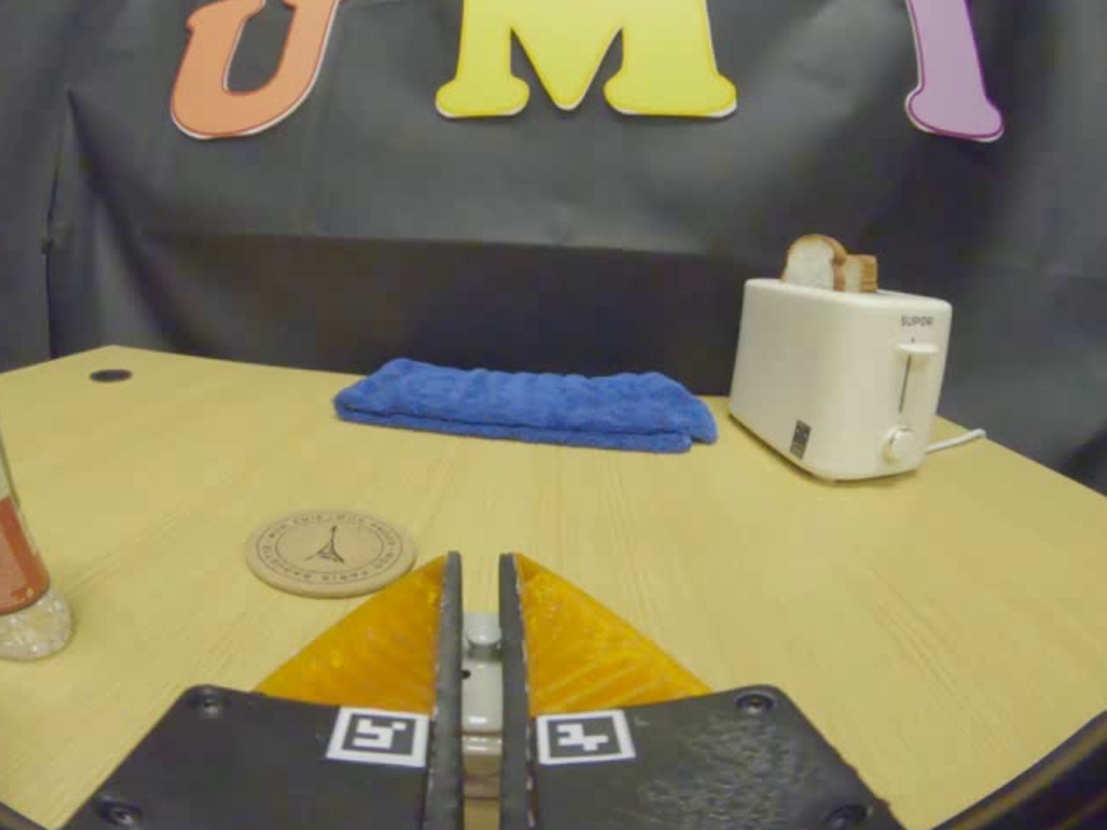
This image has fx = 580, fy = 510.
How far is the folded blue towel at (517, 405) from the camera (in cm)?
57.7
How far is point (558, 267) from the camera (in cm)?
67.1
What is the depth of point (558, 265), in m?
0.670
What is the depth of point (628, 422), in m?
0.527
